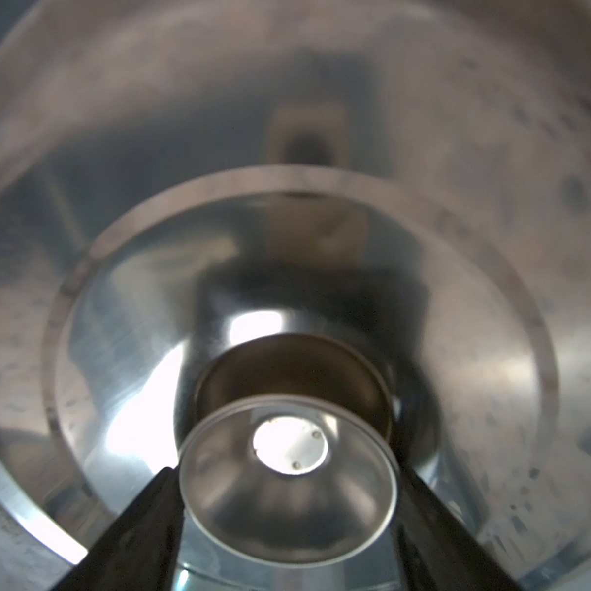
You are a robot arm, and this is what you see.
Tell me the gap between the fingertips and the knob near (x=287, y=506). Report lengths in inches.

Roughly 0.3 inches

